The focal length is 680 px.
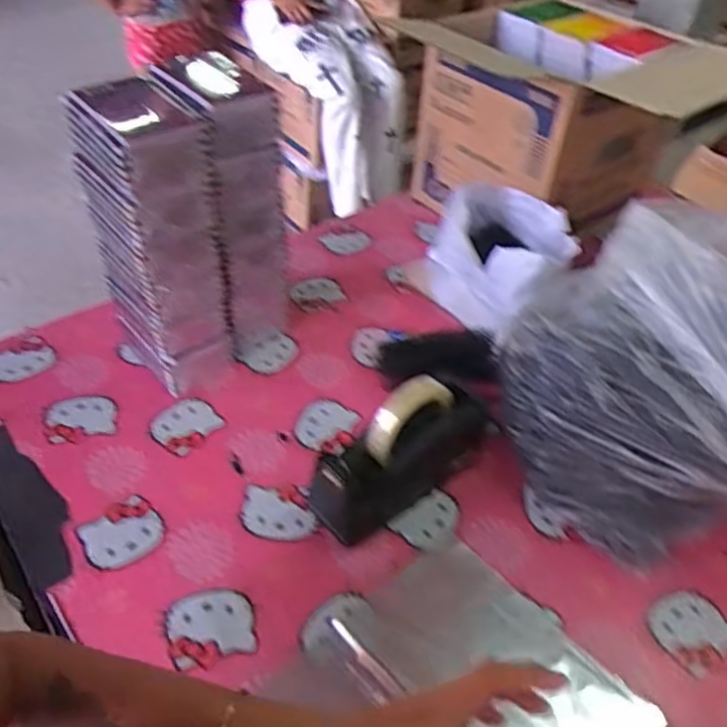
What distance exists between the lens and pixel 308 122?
7.784 ft

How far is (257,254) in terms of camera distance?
84.7cm

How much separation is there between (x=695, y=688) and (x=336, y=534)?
368 mm

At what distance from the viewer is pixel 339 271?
3.593 ft

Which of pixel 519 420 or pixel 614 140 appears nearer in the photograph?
pixel 519 420

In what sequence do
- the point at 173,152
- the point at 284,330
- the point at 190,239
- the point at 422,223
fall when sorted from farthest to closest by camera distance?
the point at 422,223, the point at 284,330, the point at 190,239, the point at 173,152

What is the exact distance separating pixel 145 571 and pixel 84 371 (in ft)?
1.06

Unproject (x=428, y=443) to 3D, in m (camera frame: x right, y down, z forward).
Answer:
(0.069, 0.085, 0.721)

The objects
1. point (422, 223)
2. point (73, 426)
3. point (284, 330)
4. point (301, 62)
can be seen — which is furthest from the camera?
point (301, 62)

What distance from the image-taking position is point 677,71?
971mm

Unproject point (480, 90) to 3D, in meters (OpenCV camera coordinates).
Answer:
(0.185, -0.433, 1.082)

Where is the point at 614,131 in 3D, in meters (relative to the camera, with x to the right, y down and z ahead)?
(0.372, -0.344, 1.011)

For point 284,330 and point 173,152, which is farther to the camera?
point 284,330

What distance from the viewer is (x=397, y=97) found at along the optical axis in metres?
2.13

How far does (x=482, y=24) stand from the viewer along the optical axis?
1175 millimetres

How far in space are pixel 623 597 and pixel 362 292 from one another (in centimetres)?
56.9

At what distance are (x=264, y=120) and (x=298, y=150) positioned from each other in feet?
5.51

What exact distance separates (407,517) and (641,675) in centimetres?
26.8

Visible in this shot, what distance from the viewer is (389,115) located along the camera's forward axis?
86.60 inches

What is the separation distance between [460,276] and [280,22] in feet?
4.92

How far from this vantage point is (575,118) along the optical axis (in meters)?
0.96

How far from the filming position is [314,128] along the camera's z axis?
2.39 meters
